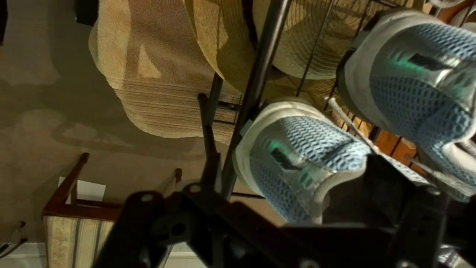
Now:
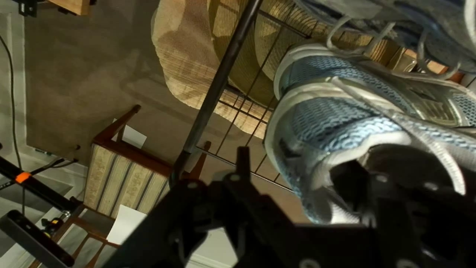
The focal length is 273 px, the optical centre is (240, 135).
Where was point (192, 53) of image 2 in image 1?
[155, 72]
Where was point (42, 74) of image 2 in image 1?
out of view
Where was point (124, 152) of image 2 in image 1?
[86, 214]
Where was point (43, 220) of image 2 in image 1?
out of view
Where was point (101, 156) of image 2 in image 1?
[60, 228]
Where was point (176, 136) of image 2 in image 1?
[139, 173]
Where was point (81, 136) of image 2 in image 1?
[22, 210]
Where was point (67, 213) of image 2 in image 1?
out of view
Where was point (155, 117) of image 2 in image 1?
[109, 160]
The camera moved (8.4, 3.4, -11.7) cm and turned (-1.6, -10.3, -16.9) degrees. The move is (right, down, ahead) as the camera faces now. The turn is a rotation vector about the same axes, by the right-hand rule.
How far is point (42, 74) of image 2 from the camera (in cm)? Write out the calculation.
In image 1: out of view, so can't triangulate
Depth by eye ≈ 150.7 cm
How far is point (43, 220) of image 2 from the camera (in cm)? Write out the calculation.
In image 1: out of view, so can't triangulate
Depth by eye ≈ 61.9 cm
